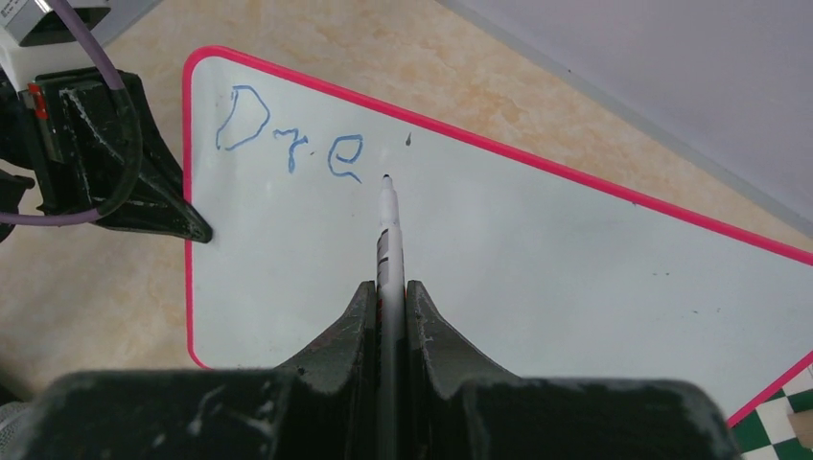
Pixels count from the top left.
> Determine whether the short blue stroke seen at 246,90 is wider than 60 millimetres.
no
> Guess how far the white marker seen at 390,235 is from the lens. A rough figure will do. Spell it out.
one hundred fifty-seven millimetres
> Compute the depth of the whiteboard seen at 593,283 in camera coordinates. A rough figure will do. Spell it out.
two hundred sixty-one millimetres
> Give me the direct distance from the short blue stroke seen at 246,90 to the white marker seen at 390,235. A rough figure will do. Spell it out.
one hundred fifty-four millimetres
> the depth at the short blue stroke seen at 246,90? A rough figure will do. Spell it out.
two hundred forty-eight millimetres
